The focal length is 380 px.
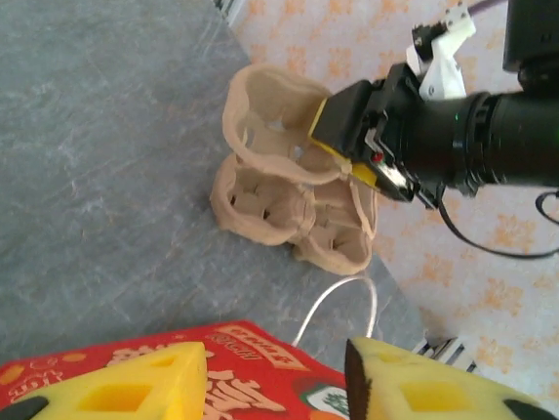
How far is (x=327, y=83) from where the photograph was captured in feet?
2.141

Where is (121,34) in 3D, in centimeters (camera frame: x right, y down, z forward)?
(-22.1, -24.5, 53.3)

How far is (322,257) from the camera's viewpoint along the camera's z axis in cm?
44.7

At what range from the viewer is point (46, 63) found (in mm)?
443

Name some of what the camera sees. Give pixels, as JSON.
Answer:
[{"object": "bag", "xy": [246, 391]}]

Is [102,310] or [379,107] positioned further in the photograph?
[102,310]

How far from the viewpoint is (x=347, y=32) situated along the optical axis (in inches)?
23.72

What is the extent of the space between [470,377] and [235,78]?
280mm

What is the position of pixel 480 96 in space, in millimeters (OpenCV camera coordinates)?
(122, -69, 236)

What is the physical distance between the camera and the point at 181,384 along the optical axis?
0.074m

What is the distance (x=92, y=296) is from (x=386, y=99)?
301mm

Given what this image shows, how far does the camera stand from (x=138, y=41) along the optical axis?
54.4cm

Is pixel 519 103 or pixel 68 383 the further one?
pixel 519 103

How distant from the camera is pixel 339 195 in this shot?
39.8 centimetres

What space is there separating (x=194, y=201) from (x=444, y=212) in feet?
0.903

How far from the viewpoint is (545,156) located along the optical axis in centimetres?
20.3

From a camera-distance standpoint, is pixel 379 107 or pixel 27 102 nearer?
pixel 379 107

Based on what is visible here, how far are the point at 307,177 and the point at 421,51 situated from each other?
0.127 m
